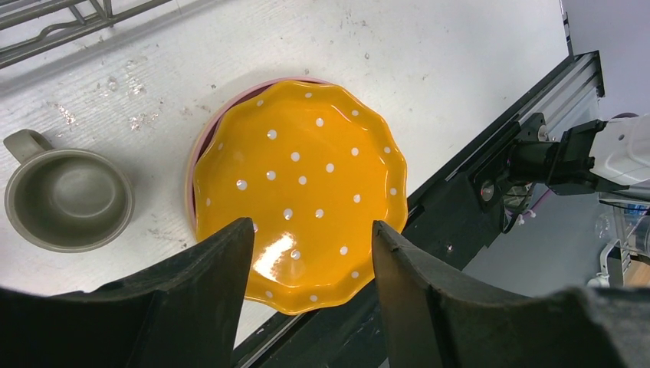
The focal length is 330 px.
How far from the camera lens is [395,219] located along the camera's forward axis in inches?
12.76

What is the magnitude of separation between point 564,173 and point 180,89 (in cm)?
45.3

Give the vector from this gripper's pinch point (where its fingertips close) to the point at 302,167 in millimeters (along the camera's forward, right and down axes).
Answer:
(141, -13, -35)

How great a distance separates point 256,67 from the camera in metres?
0.306

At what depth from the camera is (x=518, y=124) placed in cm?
52.1

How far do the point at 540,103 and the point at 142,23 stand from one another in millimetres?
583

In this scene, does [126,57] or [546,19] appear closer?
[126,57]

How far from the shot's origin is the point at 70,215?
9.60 inches

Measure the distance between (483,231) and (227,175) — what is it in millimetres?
413

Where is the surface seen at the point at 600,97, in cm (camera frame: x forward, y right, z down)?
(64.6, 54.7, -17.8)

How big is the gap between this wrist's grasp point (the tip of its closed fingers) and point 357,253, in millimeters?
178

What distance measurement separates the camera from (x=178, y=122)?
279 mm

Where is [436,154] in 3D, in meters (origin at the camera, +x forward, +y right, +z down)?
(0.439, 0.150, -0.044)

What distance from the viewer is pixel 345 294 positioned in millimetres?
299

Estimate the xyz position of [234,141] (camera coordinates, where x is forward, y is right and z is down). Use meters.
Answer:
(0.262, -0.070, -0.037)

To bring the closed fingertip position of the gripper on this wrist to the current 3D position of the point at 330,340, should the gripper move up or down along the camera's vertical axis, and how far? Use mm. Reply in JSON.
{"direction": "down", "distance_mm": 162}

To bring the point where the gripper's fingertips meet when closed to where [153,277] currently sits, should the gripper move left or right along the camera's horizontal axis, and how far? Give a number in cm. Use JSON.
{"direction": "left", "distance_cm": 3.6}

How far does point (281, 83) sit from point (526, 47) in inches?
17.59

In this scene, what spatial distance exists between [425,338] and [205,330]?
0.059m

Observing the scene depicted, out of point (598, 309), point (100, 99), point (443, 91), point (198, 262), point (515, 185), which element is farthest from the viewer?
point (515, 185)

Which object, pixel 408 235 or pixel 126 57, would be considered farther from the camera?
pixel 408 235

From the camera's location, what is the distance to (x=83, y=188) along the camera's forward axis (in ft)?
0.810

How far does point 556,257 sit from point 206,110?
2.250 feet

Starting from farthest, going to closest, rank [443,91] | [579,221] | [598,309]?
[579,221], [443,91], [598,309]

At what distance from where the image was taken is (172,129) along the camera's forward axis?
10.92 inches

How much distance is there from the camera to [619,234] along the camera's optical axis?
780 mm

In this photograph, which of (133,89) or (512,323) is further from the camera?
(133,89)
